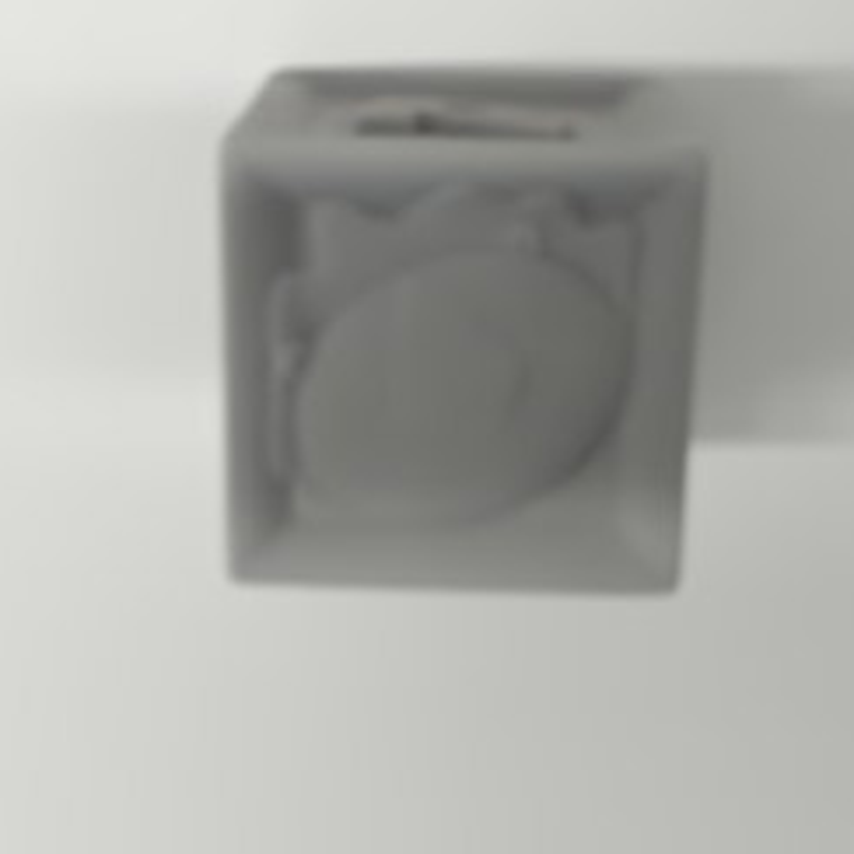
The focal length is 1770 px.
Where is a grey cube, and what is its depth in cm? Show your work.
Position in the image: (463, 250)
Edges: (229, 330), (694, 330)
Apparent size = 694 - 229 = 465 px
Real size ≈ 5.2 cm
Distance from the camera = focal length * real size / apparent size = 1770 * 5.2 / 465 = 19.8 cm
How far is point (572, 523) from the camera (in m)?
0.204
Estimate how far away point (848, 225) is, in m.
0.247
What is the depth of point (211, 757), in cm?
27.2
